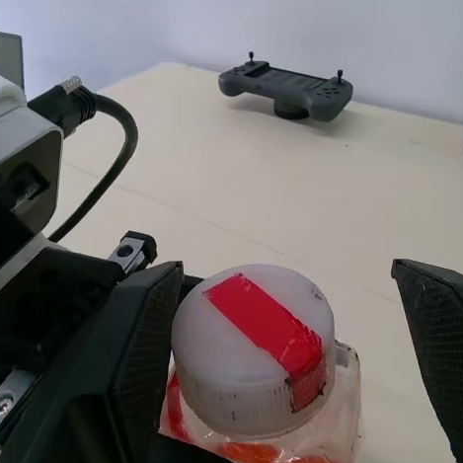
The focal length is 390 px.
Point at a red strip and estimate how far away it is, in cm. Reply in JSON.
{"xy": [265, 321], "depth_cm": 9.1}
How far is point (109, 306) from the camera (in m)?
0.072
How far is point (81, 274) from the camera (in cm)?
12.2
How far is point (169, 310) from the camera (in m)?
0.090
